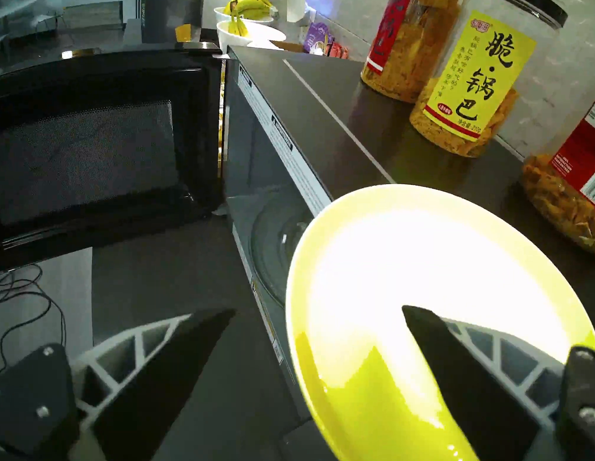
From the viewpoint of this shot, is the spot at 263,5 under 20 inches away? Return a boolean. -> false
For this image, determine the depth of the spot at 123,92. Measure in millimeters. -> It's about 333 millimeters away.
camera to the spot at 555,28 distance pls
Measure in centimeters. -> It's about 18.5 centimeters away.
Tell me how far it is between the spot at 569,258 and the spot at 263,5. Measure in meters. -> They're about 1.217 meters apart.
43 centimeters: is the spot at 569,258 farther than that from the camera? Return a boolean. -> false
